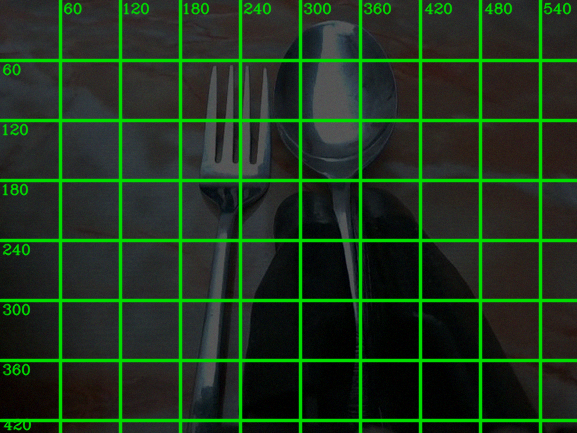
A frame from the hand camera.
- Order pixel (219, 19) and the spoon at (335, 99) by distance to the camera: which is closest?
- The spoon at (335, 99)
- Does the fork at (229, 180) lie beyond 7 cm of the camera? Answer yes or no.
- Yes
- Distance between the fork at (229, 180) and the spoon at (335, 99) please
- Around 4.6 cm
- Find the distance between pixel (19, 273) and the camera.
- Around 10.5 cm
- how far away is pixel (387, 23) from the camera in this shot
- Around 18.5 cm
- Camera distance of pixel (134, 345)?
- Around 9.5 cm
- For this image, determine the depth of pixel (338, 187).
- Around 12.1 cm
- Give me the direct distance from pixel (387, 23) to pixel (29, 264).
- Around 18.7 cm
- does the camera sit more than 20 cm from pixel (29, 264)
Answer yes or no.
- No
